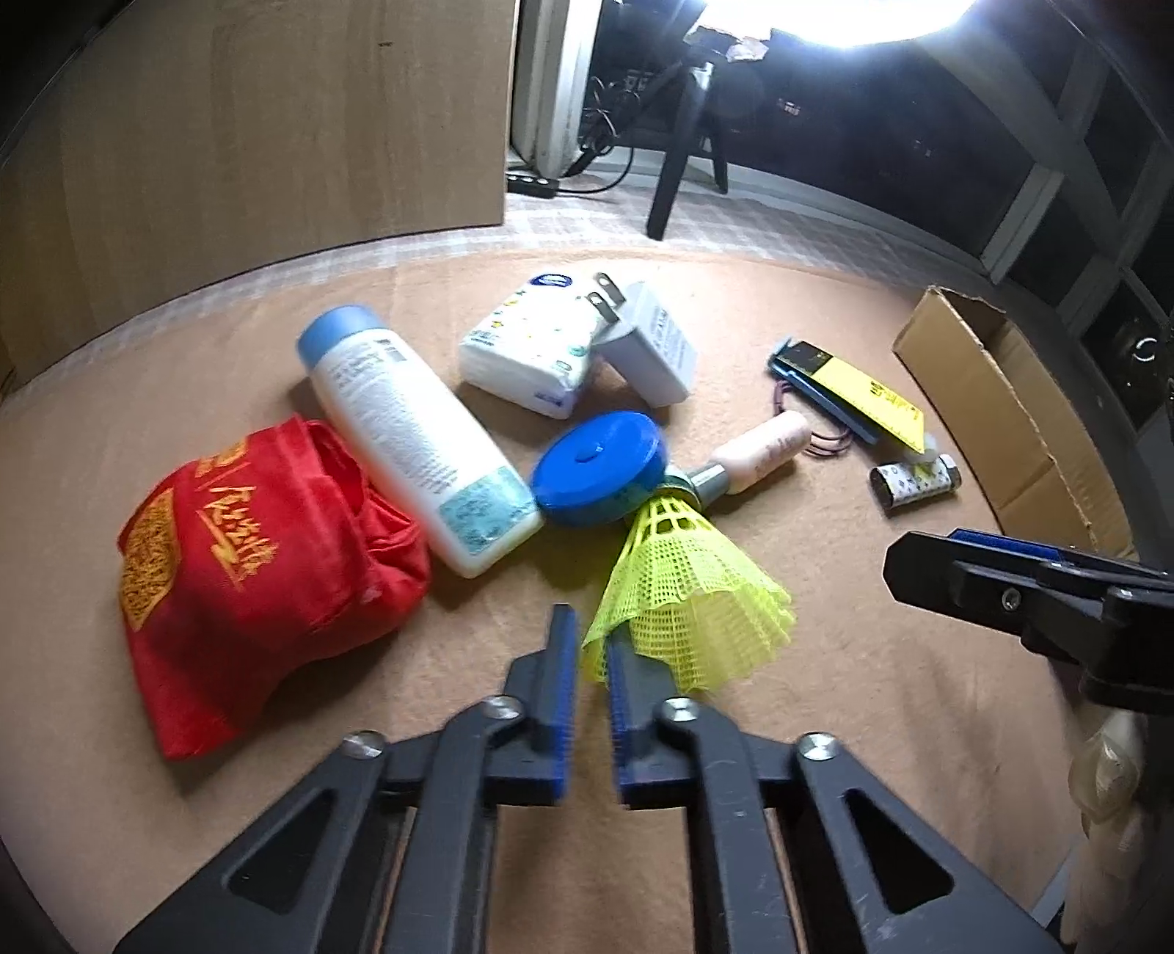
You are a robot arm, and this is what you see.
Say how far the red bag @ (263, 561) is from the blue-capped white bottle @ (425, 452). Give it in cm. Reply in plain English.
The distance is about 7 cm.

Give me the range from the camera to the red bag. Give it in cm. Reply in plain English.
Looks like 10 cm.

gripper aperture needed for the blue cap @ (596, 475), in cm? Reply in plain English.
It measures about 5 cm.

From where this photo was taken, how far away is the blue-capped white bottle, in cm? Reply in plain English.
Close to 15 cm.

